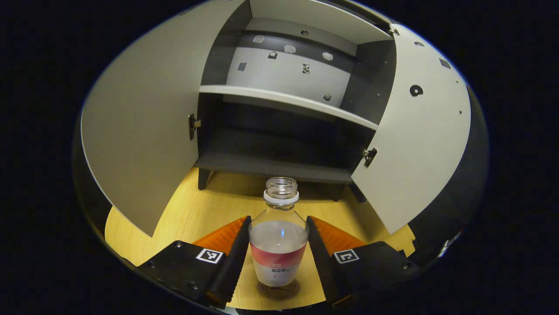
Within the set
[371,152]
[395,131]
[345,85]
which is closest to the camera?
[395,131]

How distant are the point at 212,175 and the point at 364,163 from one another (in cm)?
43.8

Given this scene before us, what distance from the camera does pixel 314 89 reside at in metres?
0.48

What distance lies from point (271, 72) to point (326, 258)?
1.924 feet

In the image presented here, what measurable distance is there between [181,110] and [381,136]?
0.42 meters

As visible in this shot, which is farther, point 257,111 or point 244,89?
point 257,111

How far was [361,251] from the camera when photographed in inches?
2.37

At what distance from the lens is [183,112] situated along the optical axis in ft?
0.59

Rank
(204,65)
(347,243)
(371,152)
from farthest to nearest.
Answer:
(371,152), (204,65), (347,243)

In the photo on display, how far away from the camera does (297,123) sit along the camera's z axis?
50.4 centimetres

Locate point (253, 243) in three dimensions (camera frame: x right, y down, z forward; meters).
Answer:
(-0.024, 0.089, 0.107)

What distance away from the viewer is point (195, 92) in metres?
0.20

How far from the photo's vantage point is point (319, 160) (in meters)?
0.40

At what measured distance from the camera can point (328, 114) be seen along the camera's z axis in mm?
495

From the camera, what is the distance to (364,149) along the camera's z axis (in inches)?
12.26

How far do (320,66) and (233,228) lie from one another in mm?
617

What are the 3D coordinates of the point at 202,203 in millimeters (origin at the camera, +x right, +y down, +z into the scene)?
(-200, 131, 308)

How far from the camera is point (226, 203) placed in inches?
12.96

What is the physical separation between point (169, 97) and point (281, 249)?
0.792ft

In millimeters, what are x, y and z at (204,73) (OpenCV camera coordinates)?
(-172, -225, 229)

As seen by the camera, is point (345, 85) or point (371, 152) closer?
point (371, 152)

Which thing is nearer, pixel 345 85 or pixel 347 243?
pixel 347 243

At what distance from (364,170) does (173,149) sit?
41.3 cm
